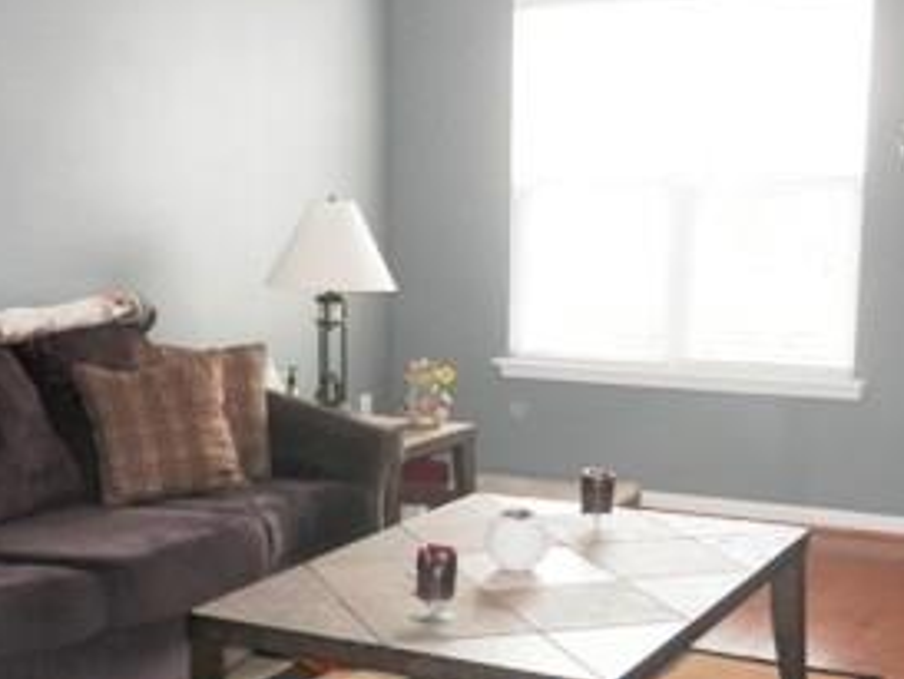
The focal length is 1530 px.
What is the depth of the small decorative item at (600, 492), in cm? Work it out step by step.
Edges: (598, 466), (598, 525)
Actual size ≈ 14.2 cm
Apparent size = 525 - 466 = 59 px
Depth = focal length · actual size / apparent size = 1530 · 14.2 / 59 = 368.2 cm
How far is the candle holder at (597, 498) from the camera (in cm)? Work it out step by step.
Edges: (598, 467), (592, 539)
Actual size ≈ 17.4 cm
Apparent size = √((598 - 592)² + (539 - 467)²) = 72 px
Depth = focal length · actual size / apparent size = 1530 · 17.4 / 72 = 369.7 cm
